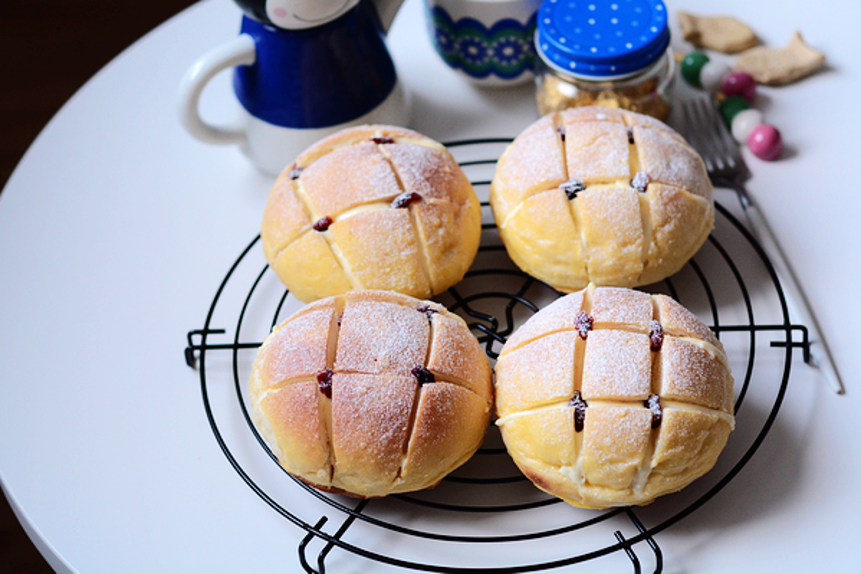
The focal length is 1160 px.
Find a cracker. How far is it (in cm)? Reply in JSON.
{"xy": [781, 62], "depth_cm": 62.4}
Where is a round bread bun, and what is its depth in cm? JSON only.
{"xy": [373, 394], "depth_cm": 46.3}
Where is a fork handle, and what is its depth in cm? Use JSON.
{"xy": [792, 291], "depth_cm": 53.5}
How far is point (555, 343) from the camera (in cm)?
47.1
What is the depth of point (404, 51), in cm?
68.1
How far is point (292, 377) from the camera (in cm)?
47.0
